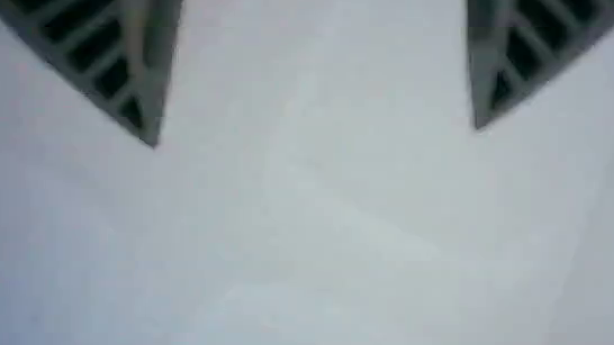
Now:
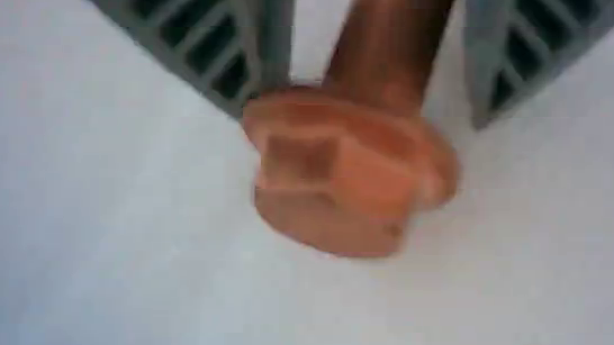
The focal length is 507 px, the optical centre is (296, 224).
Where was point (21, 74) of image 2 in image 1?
out of view
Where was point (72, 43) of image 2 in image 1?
out of view
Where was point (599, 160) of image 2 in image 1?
out of view
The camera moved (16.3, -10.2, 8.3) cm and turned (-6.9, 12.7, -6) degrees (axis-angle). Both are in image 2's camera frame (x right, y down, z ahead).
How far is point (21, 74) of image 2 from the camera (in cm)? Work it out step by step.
Same point in image 1: out of view, so can't triangulate
Depth by eye ≈ 11.9 cm
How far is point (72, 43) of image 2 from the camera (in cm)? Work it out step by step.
Same point in image 1: out of view, so can't triangulate
Depth by eye ≈ 11.8 cm
